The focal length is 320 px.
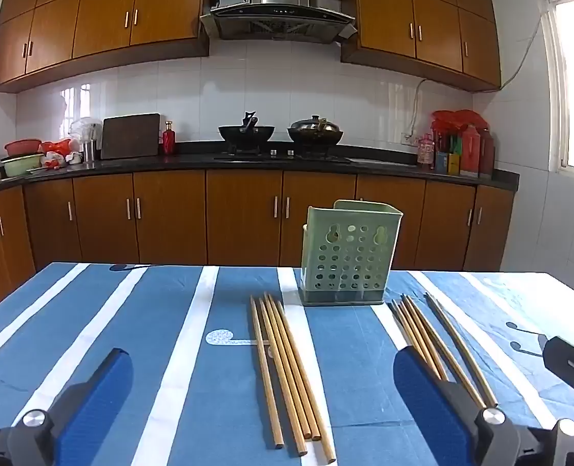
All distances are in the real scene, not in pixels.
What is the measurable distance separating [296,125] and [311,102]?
0.393m

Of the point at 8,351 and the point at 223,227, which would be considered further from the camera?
the point at 223,227

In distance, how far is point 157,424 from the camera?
0.703ft

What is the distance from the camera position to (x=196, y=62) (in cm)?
183.8

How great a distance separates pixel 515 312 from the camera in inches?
17.51

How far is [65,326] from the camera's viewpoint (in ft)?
1.074

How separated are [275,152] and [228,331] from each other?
1.436 m

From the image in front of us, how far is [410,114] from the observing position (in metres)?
2.065

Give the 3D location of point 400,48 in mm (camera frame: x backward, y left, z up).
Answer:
(-1591, -695, 1130)

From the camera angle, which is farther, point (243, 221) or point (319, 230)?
point (243, 221)

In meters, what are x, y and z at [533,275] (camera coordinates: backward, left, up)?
(-0.631, -0.648, -0.089)

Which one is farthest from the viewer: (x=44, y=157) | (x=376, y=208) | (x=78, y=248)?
(x=44, y=157)

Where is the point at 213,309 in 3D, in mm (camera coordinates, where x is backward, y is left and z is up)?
(-417, 101, -105)

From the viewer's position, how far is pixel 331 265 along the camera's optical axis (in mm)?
432

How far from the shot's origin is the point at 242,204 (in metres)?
1.553

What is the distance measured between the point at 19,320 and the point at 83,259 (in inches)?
56.75

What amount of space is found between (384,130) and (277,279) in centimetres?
189.6

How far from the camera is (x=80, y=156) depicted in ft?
5.934

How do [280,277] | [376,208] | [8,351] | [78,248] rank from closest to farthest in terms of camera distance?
[8,351]
[376,208]
[280,277]
[78,248]

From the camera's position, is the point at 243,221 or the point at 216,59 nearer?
the point at 243,221

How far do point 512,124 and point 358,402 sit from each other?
223.6 centimetres

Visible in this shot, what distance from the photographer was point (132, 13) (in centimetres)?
135.8

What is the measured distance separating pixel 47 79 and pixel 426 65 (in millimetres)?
2591
